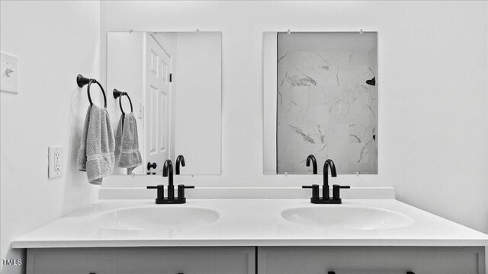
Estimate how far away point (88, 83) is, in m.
1.353
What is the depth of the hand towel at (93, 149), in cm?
132.6
